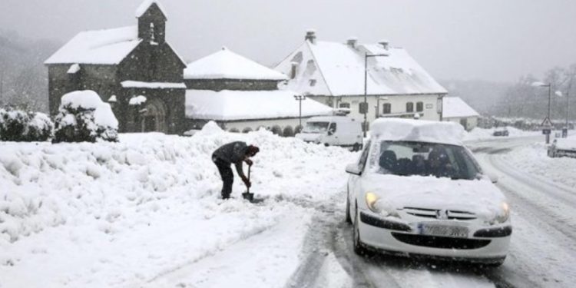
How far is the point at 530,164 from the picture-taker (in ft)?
85.3

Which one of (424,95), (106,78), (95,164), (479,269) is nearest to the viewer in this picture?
(479,269)

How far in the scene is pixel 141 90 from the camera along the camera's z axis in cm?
3875

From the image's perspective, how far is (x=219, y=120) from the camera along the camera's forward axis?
3872 cm

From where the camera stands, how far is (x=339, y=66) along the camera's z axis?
59.6 m

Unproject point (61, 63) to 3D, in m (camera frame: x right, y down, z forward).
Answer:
(-19.67, -7.01, 43.38)

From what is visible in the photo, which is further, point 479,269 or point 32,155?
point 32,155

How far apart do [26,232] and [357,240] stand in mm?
4507

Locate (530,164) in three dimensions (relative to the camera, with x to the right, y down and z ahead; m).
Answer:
(12.63, 1.08, 25.98)

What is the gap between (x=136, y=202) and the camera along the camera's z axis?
906 centimetres

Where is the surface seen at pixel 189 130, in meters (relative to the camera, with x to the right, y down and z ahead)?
(-8.23, -1.15, 41.59)

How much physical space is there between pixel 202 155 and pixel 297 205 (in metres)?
4.72

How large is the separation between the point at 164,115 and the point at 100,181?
32084 mm

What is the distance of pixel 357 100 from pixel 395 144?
49640 millimetres

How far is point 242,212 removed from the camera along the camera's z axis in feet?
30.0

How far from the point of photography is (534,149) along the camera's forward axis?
40688 millimetres

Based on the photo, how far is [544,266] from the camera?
6859mm

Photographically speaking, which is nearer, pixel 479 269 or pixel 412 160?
pixel 479 269

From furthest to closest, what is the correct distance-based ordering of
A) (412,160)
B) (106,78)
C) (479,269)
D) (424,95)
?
1. (424,95)
2. (106,78)
3. (412,160)
4. (479,269)

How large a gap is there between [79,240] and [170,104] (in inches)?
1376

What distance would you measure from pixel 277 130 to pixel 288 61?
66.5 ft

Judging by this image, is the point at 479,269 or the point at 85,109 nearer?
the point at 479,269

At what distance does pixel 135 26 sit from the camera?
41781 mm
